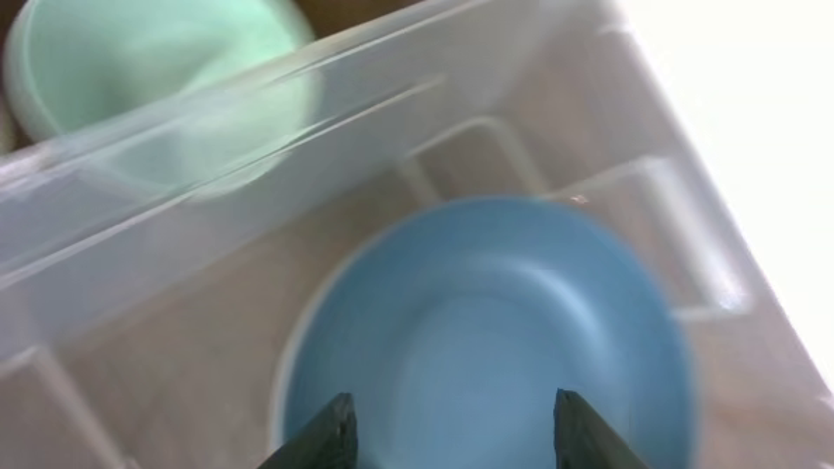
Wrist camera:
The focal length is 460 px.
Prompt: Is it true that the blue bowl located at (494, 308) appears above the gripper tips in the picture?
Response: yes

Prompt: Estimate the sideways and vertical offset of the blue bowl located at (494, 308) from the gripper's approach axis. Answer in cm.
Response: 2.8 to the right; 7.1 down

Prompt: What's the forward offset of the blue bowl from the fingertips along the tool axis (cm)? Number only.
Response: 15.9

